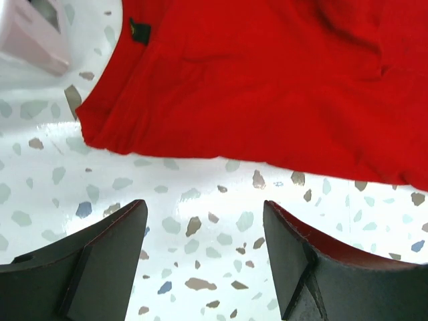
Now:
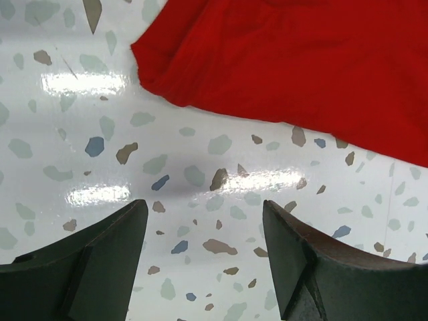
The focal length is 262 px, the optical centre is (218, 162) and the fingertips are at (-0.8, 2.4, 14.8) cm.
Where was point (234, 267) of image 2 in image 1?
[215, 300]
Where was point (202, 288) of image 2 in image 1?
out of view
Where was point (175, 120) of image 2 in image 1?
[149, 180]
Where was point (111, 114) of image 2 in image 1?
[95, 181]
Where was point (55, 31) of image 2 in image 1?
[44, 122]
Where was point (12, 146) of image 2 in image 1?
[14, 217]
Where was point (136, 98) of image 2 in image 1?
[115, 166]
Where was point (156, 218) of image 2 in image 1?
[142, 264]
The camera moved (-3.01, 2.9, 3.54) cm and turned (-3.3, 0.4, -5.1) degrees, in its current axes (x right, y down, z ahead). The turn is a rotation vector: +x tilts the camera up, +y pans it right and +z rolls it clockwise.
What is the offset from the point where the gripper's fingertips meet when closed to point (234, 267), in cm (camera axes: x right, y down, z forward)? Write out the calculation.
In image 1: (215, 300)
Lens distortion: small
Without the rotation = (215, 300) rotated by (3.3, -0.4, 5.1) degrees = (202, 280)
Disparity in x = 202 - 234 = -32 px
Pixels from centre = 202 - 218 = -16 px
Depth = (focal length × move right - pixels from centre × move ahead) / disparity = (262 × (-3.01) - (-16) × 3.54) / (-32) = (-788.62 - (-56.64)) / (-32) = -731.98 / (-32) = 22.9 cm
Right of the camera = (x - centre x) × depth / focal length = (234 - 218) × 22.9 / 262 = 1.4 cm
Down from the camera = (y - centre y) × depth / focal length = (267 - 162) × 22.9 / 262 = 9.2 cm
From the fingertips = (right, down, depth) - fingertips = (1.4, 9.2, 22.9) - (-0.8, 2.4, 14.8) = (2.2, 6.8, 8.1) cm
Would the fingertips close on that exact spot? no
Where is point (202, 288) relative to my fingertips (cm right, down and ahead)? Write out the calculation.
In image 1: out of view, so can't triangulate
Depth by eye ≈ 22.7 cm
Right of the camera = (x - centre x) × depth / focal length = (202 - 218) × 22.7 / 262 = -1.4 cm
Down from the camera = (y - centre y) × depth / focal length = (288 - 162) × 22.7 / 262 = 10.9 cm
From the fingertips = (right, down, depth) - fingertips = (-1.4, 10.9, 22.7) - (-0.8, 2.4, 14.8) = (-0.6, 8.5, 7.9) cm
Would the fingertips close on that exact spot? no
